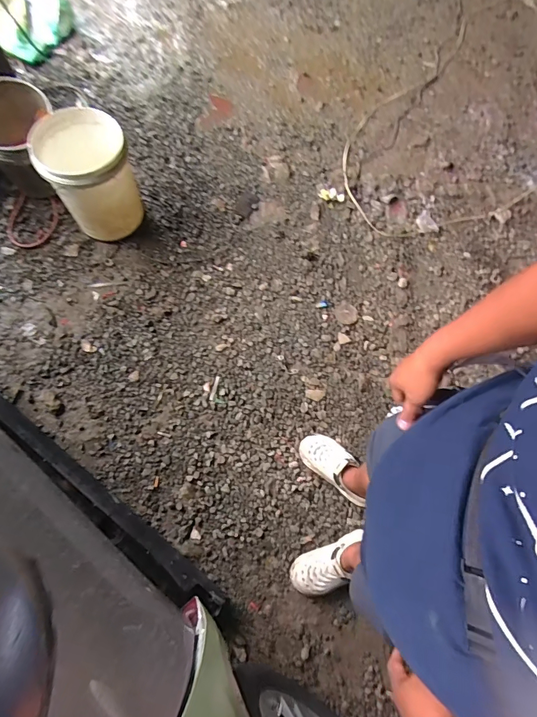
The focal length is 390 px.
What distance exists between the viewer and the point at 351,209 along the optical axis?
1.640 meters

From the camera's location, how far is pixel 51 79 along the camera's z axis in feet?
5.989

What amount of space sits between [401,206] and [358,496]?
1193 mm

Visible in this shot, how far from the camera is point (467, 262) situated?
5.340 ft

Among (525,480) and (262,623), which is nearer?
(525,480)

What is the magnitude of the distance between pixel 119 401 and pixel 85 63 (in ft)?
5.381

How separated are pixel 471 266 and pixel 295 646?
4.989 feet

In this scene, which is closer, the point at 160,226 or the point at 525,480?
the point at 525,480

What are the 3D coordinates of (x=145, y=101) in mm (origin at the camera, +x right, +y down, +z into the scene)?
(-558, -1167, 1793)

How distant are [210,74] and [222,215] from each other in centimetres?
78.1

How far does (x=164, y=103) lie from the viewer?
5.882 feet

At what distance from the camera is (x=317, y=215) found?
1.637 m

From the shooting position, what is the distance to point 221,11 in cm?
197.8

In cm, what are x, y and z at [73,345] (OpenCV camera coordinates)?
(-72.2, -5.0, 146.2)

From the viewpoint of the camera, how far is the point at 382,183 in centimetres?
169.4

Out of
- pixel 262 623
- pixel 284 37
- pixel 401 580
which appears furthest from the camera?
pixel 284 37

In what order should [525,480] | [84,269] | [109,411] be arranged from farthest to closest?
[84,269], [109,411], [525,480]

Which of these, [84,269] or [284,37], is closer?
[84,269]

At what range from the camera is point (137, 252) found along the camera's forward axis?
156.5 cm

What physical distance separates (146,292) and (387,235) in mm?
999

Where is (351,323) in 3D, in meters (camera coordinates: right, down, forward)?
(0.318, -0.132, 1.512)

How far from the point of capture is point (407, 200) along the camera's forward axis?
5.512ft

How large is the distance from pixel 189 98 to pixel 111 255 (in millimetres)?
854
